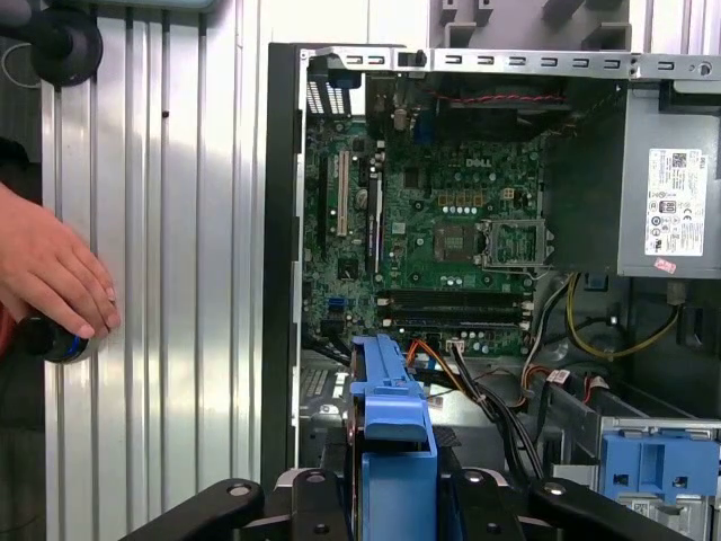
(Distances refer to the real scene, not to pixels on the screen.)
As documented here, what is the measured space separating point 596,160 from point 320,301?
28.8 cm

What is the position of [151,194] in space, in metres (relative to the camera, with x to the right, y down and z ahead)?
(-0.230, -0.092, 0.494)

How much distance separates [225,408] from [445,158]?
1.197 feet

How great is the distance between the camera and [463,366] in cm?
43.1

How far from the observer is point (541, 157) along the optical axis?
1.529 feet

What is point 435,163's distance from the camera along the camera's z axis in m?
0.468

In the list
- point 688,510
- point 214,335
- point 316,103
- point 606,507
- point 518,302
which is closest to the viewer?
point 606,507

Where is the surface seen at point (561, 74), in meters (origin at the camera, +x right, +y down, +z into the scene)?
(0.141, -0.141, 0.308)

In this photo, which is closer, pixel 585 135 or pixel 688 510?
pixel 688 510

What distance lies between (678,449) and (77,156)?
630 mm

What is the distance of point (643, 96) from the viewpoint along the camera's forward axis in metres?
0.321

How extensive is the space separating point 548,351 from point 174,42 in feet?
1.737

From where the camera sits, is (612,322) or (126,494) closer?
(612,322)

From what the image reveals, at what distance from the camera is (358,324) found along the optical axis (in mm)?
475

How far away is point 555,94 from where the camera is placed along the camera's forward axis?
0.326 meters

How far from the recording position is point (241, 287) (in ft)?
1.621

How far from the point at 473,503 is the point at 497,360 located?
0.399m

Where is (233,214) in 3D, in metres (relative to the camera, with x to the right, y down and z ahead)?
(-0.138, -0.069, 0.493)

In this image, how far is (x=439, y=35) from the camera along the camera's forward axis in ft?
1.535

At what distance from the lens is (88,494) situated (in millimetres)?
510

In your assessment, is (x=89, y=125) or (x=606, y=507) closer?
(x=606, y=507)

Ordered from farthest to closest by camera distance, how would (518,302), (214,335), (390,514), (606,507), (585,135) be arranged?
1. (214,335)
2. (518,302)
3. (585,135)
4. (390,514)
5. (606,507)

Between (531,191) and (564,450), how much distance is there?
0.254 m
